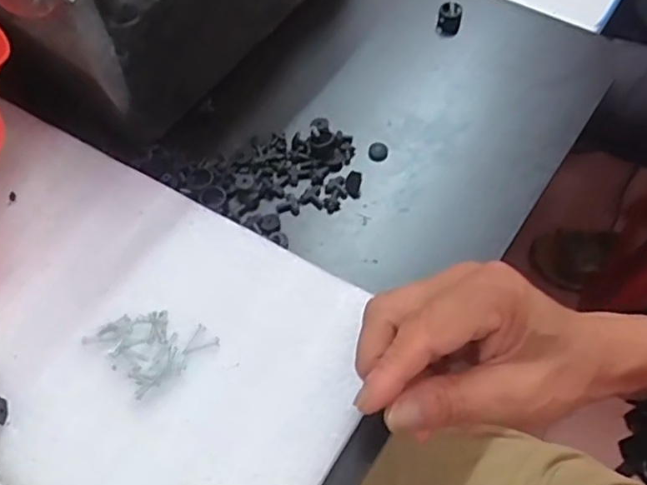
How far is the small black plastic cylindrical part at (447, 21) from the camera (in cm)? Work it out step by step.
Edges: (449, 1), (449, 37)
Physical span ≈ 2.6 cm
Span in the image = 37 - 1 = 36 px
Focal length ≈ 620 px
Depth = focal length * physical span / span in the image = 620 * 2.6 / 36 = 44.8 cm
